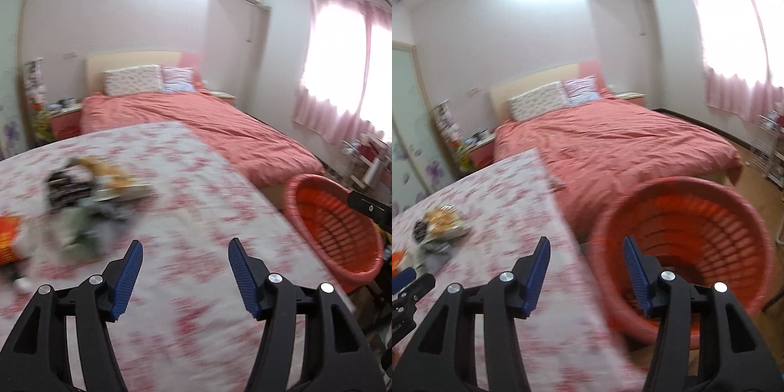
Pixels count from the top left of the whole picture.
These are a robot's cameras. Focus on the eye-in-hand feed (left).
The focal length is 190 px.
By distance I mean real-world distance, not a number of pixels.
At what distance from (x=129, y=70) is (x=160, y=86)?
1.405ft

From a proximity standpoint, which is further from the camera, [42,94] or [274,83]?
[274,83]

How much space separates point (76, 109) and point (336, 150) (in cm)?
312.0

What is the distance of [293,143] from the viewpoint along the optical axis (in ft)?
3.96

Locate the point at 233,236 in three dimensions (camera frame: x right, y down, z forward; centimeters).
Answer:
(4.7, 5.0, 22.6)

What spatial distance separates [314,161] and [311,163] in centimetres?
5.5

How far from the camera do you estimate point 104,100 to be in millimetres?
1590

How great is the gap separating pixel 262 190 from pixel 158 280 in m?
0.80

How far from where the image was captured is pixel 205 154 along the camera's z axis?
371 mm

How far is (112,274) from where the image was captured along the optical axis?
76 millimetres

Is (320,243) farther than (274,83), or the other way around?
(274,83)

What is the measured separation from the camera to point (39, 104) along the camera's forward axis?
1.36 meters

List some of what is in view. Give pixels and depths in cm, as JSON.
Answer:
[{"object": "red-and-white floral cloth", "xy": [175, 229], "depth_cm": 22.5}]

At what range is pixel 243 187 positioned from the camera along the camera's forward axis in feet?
0.99

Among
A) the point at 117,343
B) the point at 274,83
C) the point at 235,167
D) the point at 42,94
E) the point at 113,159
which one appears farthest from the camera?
the point at 274,83

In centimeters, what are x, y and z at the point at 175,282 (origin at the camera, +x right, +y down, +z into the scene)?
(-2.0, 8.7, 17.2)

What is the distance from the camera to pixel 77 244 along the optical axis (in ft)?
0.54

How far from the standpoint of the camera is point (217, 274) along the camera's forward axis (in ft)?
0.60
